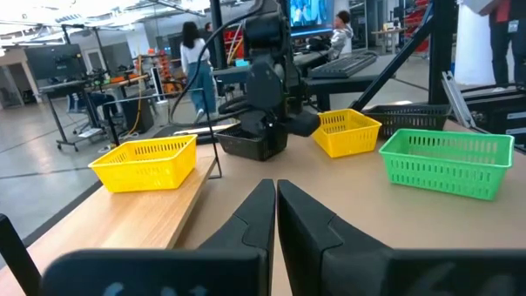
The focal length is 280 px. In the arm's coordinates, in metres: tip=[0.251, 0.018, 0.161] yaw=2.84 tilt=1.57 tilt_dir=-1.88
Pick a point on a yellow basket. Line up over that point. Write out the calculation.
Yellow basket: pixel (149, 164)
Where the gripper would land: below the picture
Error right in the picture: about -0.214 m
Error up in the picture: about 0.365 m
Picture right, in the arm's axes = (cos(yaw), sin(yaw)) = (cos(2.84), sin(2.84)) = (-0.955, 0.297)
Picture up, in the arm's axes = (-sin(yaw), cos(yaw)) = (-0.297, -0.955)
Move = error right * picture right + error up * picture up = -0.214 * (-0.955, 0.297) + 0.365 * (-0.297, -0.955) = (0.096, -0.412) m
Goal = tip + move = (0.251, 0.018) + (0.096, -0.412) = (0.347, -0.394) m
Distance to move = sqrt(0.096^2 + (-0.412)^2) = 0.423 m
Lined up before the move (within 0.02 m)? 0.423 >= 0.02, so no
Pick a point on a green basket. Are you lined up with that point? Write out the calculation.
Green basket: pixel (453, 162)
Where the gripper would land: below the picture
Error right in the picture: about 0.281 m
Error up in the picture: about 0.301 m
Picture right, in the arm's axes = (cos(yaw), sin(yaw)) = (cos(2.84), sin(2.84)) = (-0.955, 0.297)
Picture up, in the arm's axes = (-sin(yaw), cos(yaw)) = (-0.297, -0.955)
Move = error right * picture right + error up * picture up = 0.281 * (-0.955, 0.297) + 0.301 * (-0.297, -0.955) = (-0.358, -0.204) m
Goal = tip + move = (0.251, 0.018) + (-0.358, -0.204) = (-0.107, -0.186) m
Distance to move = sqrt((-0.358)^2 + (-0.204)^2) = 0.412 m
Lined up (within 0.02 m)? 0.412 >= 0.02, so no
